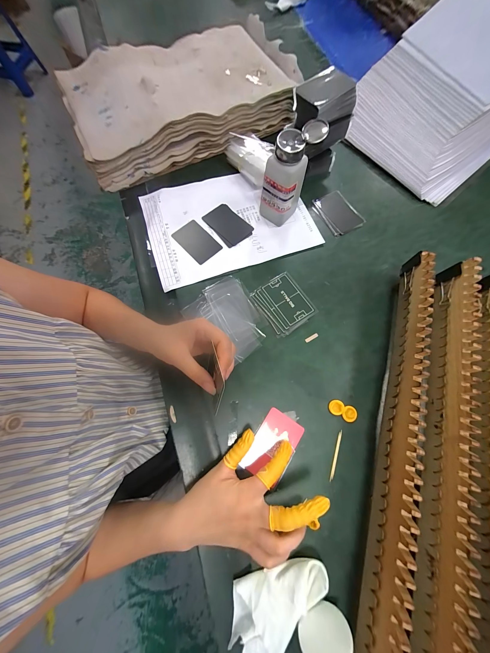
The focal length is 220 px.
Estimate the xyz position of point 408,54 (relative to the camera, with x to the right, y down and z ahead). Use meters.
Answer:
(0.350, -0.584, 0.474)

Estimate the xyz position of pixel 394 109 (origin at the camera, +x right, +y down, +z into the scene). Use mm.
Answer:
(304, -442, 448)

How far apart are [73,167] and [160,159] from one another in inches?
63.90

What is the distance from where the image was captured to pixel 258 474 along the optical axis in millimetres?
264

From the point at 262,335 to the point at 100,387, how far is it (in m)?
0.23

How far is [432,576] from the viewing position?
230mm

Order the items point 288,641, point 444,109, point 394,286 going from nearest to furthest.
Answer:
point 288,641 → point 394,286 → point 444,109

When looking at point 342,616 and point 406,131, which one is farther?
point 406,131

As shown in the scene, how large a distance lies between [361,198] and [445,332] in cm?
29.2

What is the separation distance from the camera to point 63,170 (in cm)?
145.3

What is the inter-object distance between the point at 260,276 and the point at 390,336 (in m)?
0.22

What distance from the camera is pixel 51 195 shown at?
1389 millimetres

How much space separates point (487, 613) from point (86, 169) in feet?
7.26

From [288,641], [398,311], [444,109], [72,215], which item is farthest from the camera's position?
[72,215]

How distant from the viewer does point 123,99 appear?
0.40 meters

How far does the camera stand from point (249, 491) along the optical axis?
0.26m

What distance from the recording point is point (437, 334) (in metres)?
0.31

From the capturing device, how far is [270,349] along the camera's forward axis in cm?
34.0

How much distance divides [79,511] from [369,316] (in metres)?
0.43

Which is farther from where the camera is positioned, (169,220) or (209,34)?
(209,34)

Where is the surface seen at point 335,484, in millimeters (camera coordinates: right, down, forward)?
(118, 207, 290)

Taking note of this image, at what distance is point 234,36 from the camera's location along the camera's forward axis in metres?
0.47

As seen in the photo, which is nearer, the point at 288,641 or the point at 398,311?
the point at 288,641
